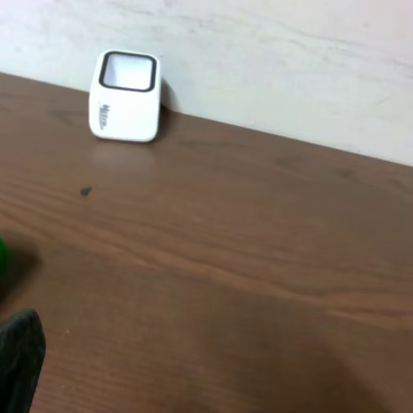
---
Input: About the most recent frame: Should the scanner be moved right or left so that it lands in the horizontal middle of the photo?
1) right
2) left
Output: 1
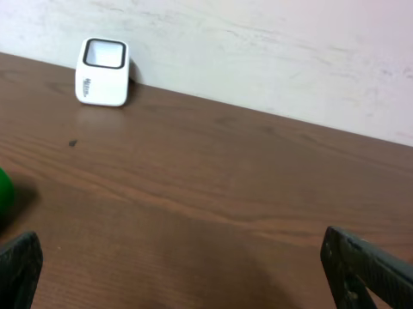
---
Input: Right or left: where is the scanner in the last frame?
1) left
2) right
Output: 1
